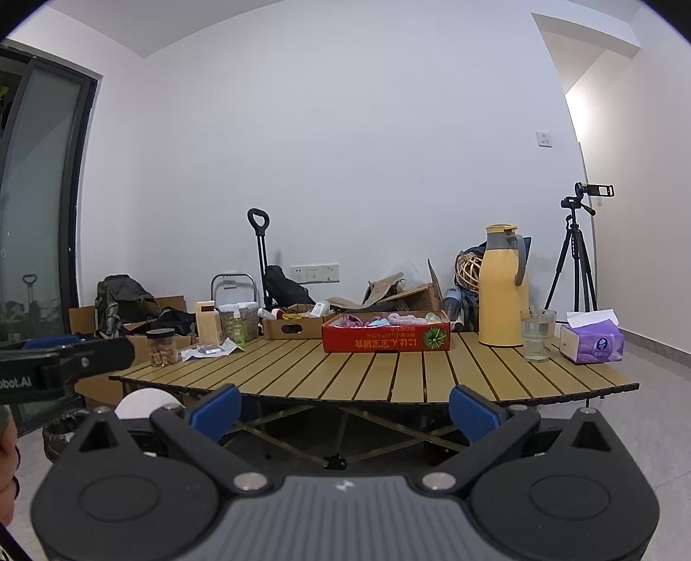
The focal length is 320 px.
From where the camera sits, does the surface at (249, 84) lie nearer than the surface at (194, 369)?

no

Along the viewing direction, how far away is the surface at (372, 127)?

The surface at (372, 127) sits about 1.47 m away.

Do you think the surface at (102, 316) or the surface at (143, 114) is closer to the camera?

The surface at (102, 316) is nearer.

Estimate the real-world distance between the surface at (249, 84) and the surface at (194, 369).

That's roughly 1.79 m.

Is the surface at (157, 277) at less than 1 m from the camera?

no

